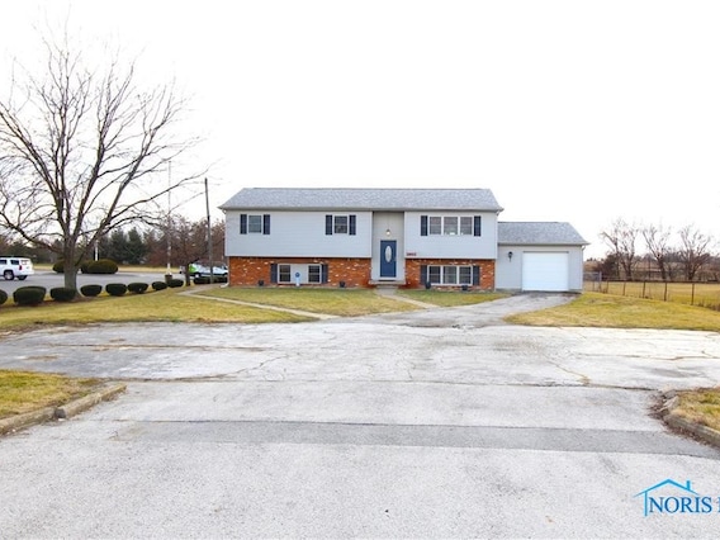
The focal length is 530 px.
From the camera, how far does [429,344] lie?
1299 centimetres

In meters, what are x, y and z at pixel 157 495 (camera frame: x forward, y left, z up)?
(4.02, 1.52, -1.69)

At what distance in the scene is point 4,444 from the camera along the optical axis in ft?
17.4

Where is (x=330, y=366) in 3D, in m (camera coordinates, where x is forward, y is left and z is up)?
(9.86, 0.55, -1.80)

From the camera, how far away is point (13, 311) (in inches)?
821

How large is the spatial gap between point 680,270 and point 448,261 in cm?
4421

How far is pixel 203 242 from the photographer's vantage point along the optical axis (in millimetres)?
51034

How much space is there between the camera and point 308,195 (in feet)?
112

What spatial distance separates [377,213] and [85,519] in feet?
96.7

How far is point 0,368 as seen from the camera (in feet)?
31.0

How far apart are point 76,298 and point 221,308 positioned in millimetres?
9660

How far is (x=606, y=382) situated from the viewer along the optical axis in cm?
870

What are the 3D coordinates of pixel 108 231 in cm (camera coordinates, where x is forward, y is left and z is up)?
(2647, 1242, 191)

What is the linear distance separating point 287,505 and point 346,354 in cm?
750

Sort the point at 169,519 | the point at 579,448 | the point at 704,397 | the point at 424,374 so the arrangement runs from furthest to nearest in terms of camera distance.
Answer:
the point at 424,374, the point at 704,397, the point at 579,448, the point at 169,519

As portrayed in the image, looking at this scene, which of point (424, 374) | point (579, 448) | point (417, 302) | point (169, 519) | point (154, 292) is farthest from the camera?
point (154, 292)

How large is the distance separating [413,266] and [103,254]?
5178 cm

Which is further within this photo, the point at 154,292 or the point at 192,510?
the point at 154,292

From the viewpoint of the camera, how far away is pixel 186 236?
47071 millimetres

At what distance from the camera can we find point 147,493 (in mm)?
4048

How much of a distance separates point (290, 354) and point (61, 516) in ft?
25.2

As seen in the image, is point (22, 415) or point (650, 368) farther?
point (650, 368)
